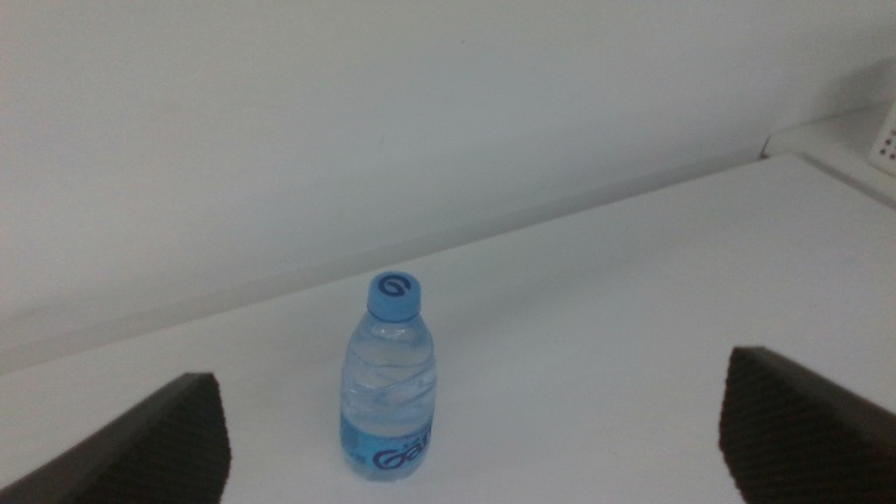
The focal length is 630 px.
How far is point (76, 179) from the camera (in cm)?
48.9
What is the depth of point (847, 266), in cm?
70.1
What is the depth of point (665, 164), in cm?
86.1
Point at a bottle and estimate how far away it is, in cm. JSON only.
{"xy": [388, 378], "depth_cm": 39.8}
